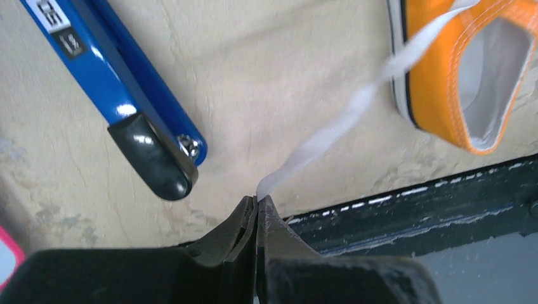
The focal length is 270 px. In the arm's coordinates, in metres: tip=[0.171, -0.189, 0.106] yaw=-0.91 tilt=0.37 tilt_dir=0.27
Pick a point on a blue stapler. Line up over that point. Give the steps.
Blue stapler: at (157, 137)
Where the gripper would land: (246, 131)
Offset right in the picture ≈ -0.058 m
Offset up in the picture ≈ 0.022 m (measured in the arm's xy plane; from this camera angle, the point appears below the landing spot)
Picture right, in the arm's axes = (cos(yaw), sin(yaw)) = (cos(-0.91), sin(-0.91)) = (0.614, -0.790)
Picture up, in the arm's axes = (-sin(yaw), cos(yaw)) = (0.790, 0.614)
Move = offset right × picture right + offset up × picture up = -0.058 × (0.614, -0.790) + 0.022 × (0.790, 0.614) = (-0.018, 0.059) m
Target = tip + move = (0.171, -0.189) + (-0.018, 0.059) = (0.153, -0.130) m
Length of the move = √((-0.018)² + 0.059²) = 0.062 m
Already lined up (within 0.02 m)? 0.062 ≥ 0.02, so no
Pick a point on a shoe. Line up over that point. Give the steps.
Shoe: at (454, 93)
Where the gripper would land: (246, 131)
Offset right in the picture ≈ 0.129 m
Offset up in the picture ≈ 0.047 m
Picture right, in the arm's axes = (cos(yaw), sin(yaw)) = (cos(-0.91), sin(-0.91)) = (0.614, -0.790)
Picture up, in the arm's axes = (-sin(yaw), cos(yaw)) = (0.790, 0.614)
Move = offset right × picture right + offset up × picture up = 0.129 × (0.614, -0.790) + 0.047 × (0.790, 0.614) = (0.116, -0.073) m
Target = tip + move = (0.171, -0.189) + (0.116, -0.073) = (0.287, -0.262) m
Length of the move = √(0.116² + (-0.073)²) = 0.137 m
Already lined up (within 0.02 m)? 0.137 ≥ 0.02, so no
